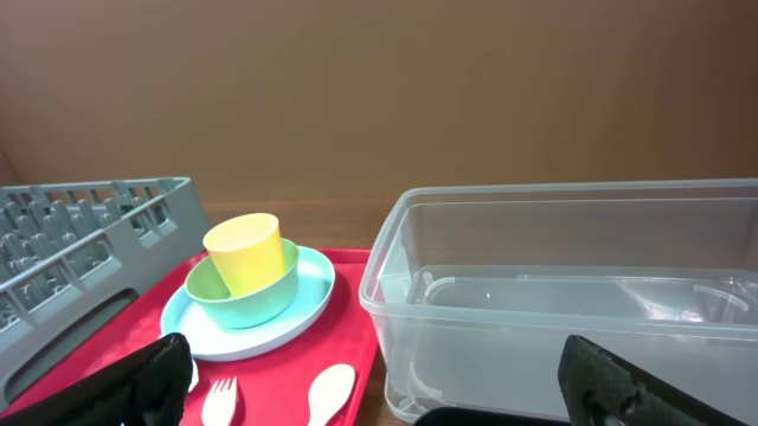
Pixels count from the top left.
- Is a leftward sweep from the image centre the one that risks meeting the light blue plate near (219, 343)?
= yes
- Is a leftward sweep from the image centre the one that risks meeting the light blue plate near (219, 343)?
= yes
